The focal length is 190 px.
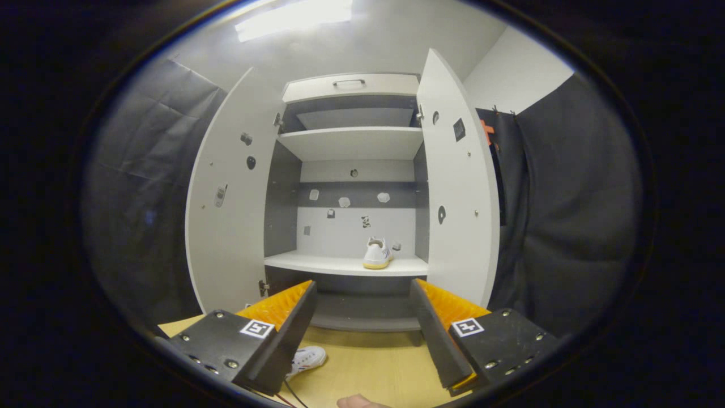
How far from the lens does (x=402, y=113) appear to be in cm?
65.1

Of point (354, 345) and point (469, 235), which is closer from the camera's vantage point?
point (469, 235)

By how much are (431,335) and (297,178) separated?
80.3cm

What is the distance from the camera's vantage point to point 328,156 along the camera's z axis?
2.461 feet

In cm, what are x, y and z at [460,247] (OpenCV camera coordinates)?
(16.6, 7.6, 27.0)

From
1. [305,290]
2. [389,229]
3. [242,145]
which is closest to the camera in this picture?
[305,290]

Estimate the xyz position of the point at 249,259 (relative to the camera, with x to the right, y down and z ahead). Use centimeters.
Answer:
(-30.2, 15.6, 39.9)

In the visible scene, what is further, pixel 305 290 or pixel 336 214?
pixel 336 214

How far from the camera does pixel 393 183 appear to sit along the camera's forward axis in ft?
2.528

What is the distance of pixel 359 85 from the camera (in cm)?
54.4

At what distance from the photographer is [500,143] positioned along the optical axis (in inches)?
34.25

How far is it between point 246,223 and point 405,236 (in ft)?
1.971

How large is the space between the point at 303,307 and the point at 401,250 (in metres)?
0.681

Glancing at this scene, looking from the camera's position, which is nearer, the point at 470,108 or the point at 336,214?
the point at 470,108

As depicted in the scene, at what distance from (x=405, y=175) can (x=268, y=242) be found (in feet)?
2.047

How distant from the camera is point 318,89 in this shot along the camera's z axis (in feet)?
1.811

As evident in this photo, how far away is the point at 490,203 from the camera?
19.4 cm

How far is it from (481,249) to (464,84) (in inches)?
94.37

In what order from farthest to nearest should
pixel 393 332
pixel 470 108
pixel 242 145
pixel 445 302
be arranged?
pixel 393 332 > pixel 242 145 > pixel 470 108 > pixel 445 302

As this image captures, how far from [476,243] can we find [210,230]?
47.4cm

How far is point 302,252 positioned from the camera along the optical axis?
715 millimetres

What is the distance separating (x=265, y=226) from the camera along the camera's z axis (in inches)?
20.22

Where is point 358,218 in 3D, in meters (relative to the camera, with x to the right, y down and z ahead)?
(-0.020, 0.050, 0.769)
